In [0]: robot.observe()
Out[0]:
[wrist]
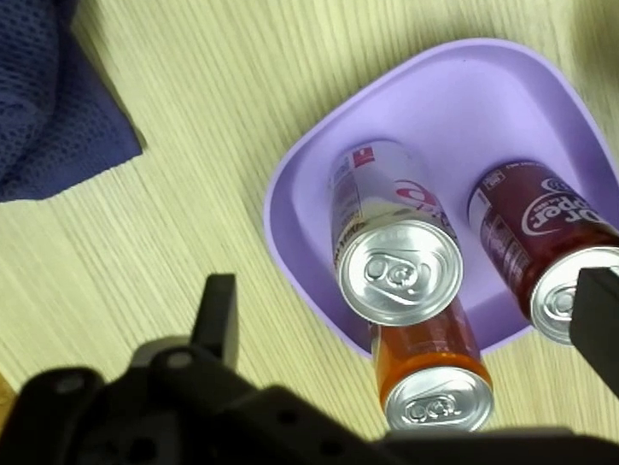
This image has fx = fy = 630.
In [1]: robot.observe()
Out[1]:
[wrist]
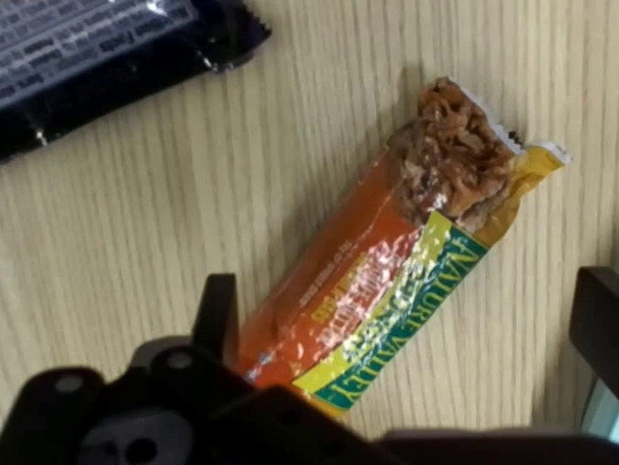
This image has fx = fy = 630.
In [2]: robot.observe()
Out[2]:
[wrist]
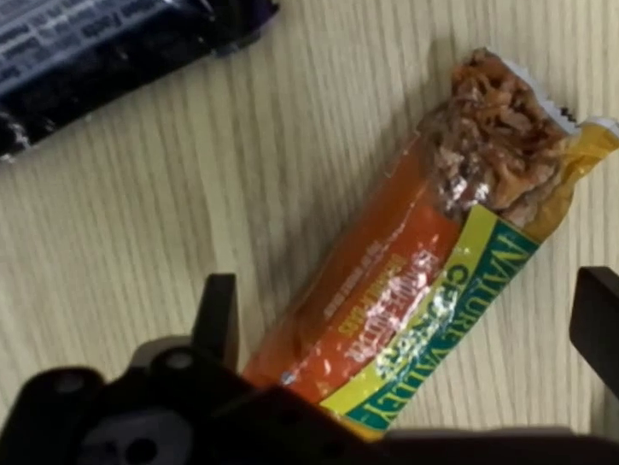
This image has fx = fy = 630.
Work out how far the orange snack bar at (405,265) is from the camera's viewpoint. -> about 0.150 metres
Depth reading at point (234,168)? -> about 0.165 metres
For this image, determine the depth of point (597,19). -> about 0.162 metres
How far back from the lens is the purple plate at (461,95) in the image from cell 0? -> about 0.343 metres
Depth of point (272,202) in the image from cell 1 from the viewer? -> about 0.191 metres
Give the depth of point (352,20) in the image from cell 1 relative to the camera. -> about 0.176 metres
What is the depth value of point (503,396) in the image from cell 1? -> about 0.228 metres
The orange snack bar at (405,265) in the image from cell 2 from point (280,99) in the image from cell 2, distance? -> about 0.053 metres
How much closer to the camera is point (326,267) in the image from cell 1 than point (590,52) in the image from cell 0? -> 0.161 metres
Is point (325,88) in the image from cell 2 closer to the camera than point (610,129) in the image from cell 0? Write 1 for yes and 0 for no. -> 1
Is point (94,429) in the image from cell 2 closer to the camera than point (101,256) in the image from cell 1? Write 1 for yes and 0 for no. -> 1
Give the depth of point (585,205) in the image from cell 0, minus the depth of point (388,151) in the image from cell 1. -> 0.134 metres
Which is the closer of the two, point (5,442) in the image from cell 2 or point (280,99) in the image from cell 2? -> point (5,442) in the image from cell 2
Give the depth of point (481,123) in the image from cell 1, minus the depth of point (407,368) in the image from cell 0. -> -0.131 metres
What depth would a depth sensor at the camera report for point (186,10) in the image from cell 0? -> about 0.321 metres
